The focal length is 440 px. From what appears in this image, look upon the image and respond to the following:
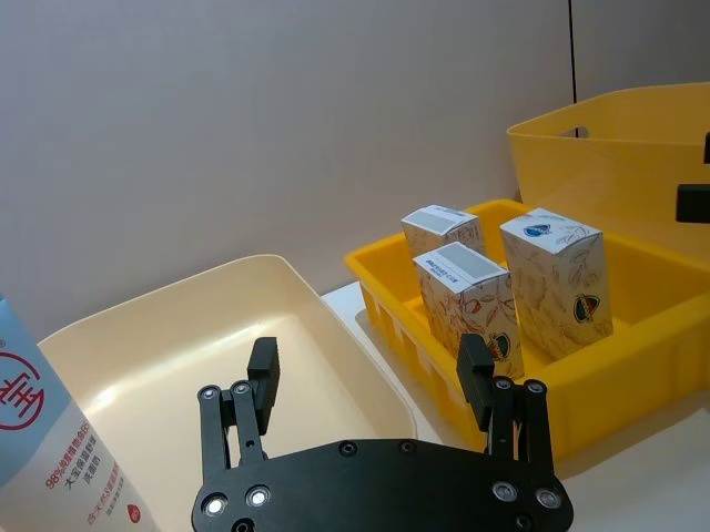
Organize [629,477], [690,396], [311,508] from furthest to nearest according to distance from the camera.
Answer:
[690,396], [629,477], [311,508]

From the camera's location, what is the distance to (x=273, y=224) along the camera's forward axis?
469mm

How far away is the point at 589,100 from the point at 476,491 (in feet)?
1.898

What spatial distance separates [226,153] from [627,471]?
1.321 feet

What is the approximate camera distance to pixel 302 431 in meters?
0.320

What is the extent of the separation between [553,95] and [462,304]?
430mm

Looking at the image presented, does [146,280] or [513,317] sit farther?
[146,280]

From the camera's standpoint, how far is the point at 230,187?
0.440 metres

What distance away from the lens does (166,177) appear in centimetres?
41.6

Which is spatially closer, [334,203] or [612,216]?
[612,216]

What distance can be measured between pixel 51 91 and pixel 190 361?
10.68 inches

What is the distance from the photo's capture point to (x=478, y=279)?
0.817 ft

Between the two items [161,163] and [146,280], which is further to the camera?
[146,280]

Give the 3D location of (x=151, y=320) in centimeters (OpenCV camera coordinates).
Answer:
(-20.3, 5.3, 43.6)

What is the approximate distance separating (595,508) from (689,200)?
164mm

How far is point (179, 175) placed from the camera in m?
0.419

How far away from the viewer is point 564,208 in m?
0.468

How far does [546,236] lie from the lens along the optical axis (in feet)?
0.896

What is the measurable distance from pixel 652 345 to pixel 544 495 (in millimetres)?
142

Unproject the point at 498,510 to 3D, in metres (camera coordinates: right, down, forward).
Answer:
(0.039, 0.065, 0.116)

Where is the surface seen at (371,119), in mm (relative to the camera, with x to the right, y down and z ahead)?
(19, -161, 470)

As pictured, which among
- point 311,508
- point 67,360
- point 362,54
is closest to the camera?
point 311,508

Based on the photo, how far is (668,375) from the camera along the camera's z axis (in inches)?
9.75
